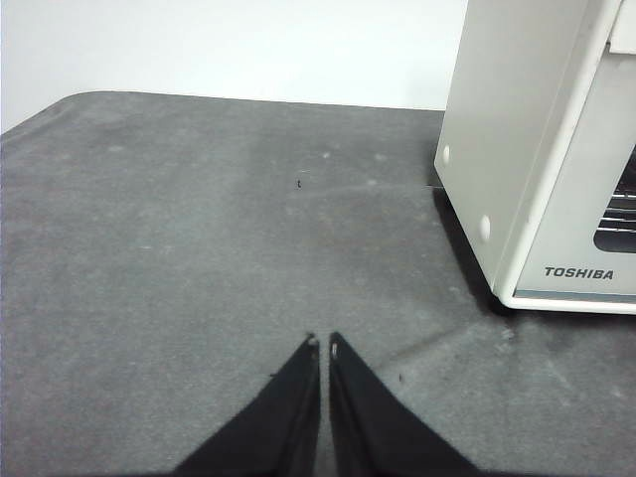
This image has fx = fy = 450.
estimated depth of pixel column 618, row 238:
25.4 cm
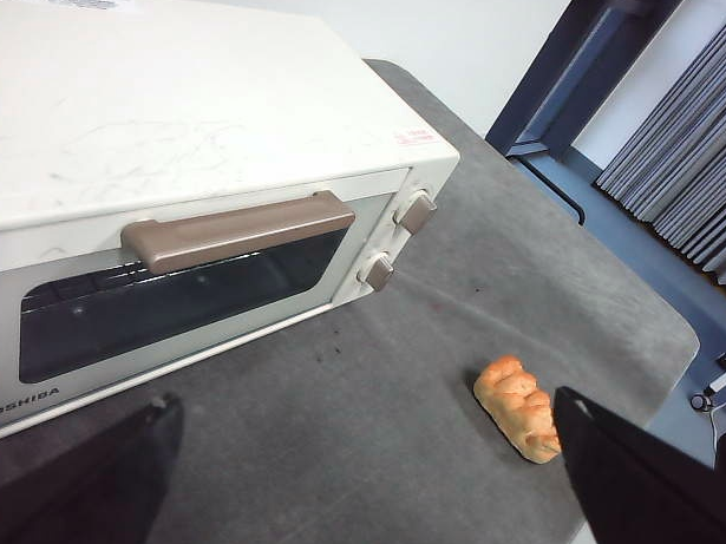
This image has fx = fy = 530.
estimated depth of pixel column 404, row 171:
39.2 cm
